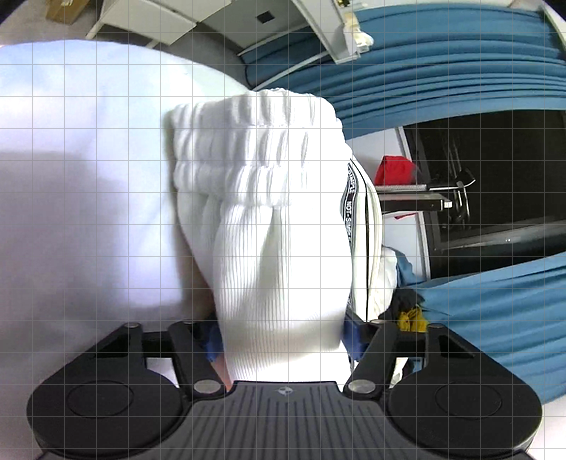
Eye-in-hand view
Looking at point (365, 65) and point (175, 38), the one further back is point (365, 65).
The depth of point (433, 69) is 1.16 metres.
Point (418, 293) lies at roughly 1.40 metres from the camera.
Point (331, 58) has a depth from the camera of 1.23 metres.
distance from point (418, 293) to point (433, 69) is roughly 1.38 metres
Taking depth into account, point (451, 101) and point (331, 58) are 0.76 metres apart.
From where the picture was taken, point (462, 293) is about 1.33 metres away.
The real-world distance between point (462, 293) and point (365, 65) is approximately 1.53 metres.
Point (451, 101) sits 1.16 metres from the camera.
